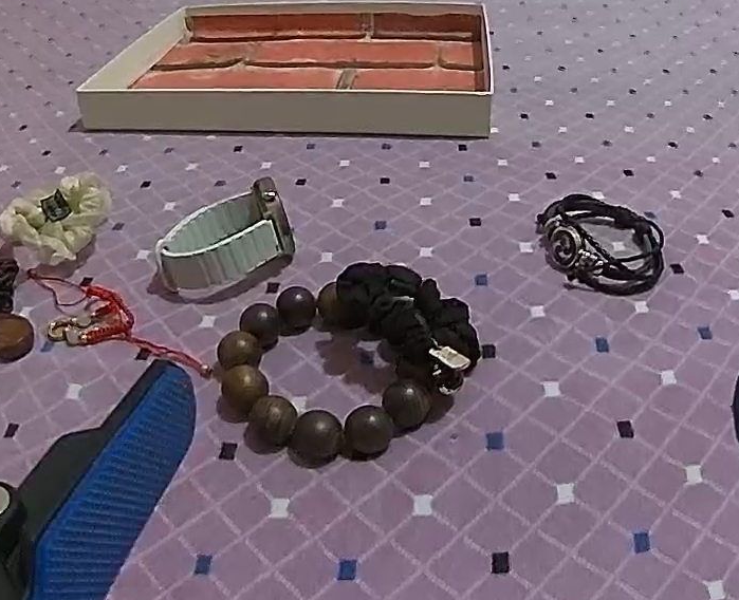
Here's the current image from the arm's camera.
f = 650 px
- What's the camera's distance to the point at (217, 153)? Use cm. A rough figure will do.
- 44 cm.
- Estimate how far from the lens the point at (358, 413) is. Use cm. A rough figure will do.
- 25 cm.
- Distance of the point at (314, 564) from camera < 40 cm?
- Yes.
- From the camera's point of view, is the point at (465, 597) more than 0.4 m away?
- No.
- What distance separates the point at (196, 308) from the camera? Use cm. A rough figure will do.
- 32 cm.
